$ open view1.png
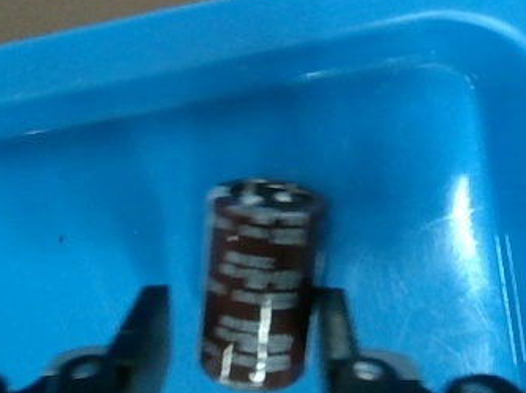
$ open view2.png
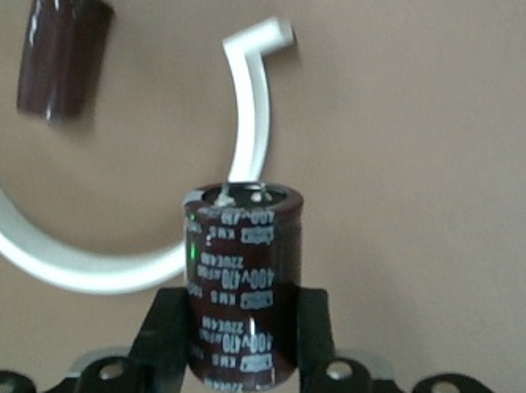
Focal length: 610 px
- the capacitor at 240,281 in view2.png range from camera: 0.146 m
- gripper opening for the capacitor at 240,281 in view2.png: 0.028 m
